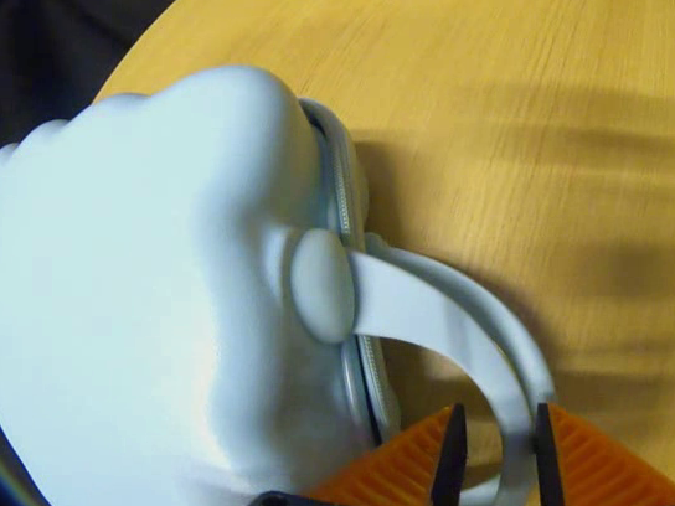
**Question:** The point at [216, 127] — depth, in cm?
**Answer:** 11.1 cm

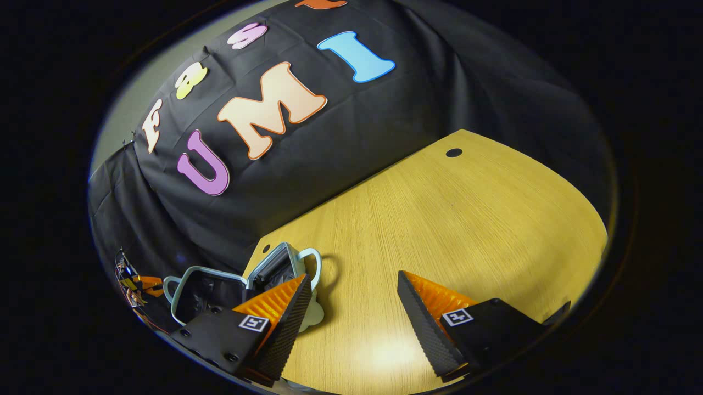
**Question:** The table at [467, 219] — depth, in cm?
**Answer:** 29.3 cm

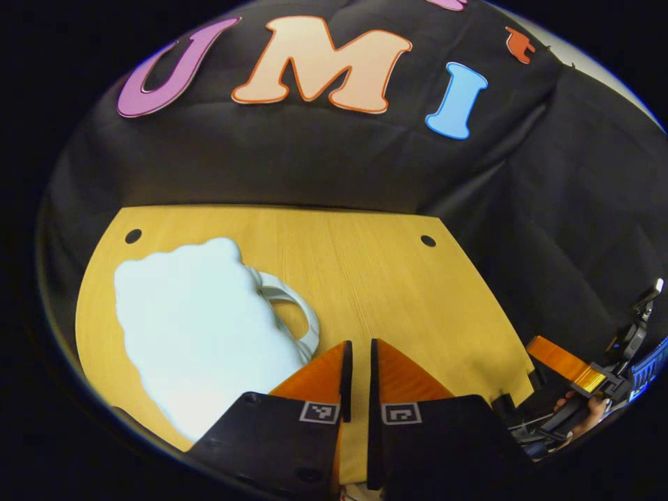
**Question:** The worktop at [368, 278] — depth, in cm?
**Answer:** 45.7 cm

